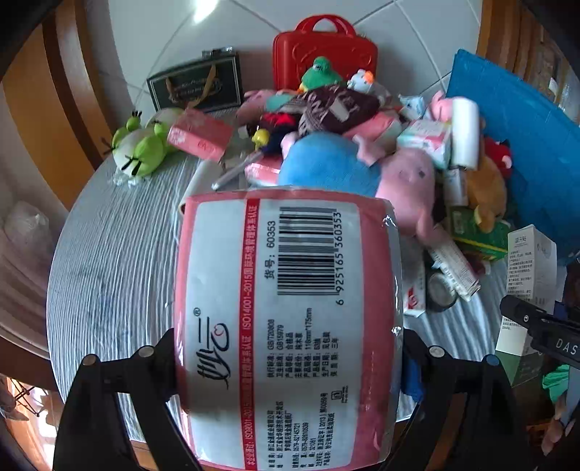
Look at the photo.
which farther pixel (434, 393) vs pixel (452, 252)	pixel (452, 252)
d_depth(pixel (263, 75), pixel (154, 336)) (centimeters)	35
estimated depth of pixel (373, 386) (centimeters)	7
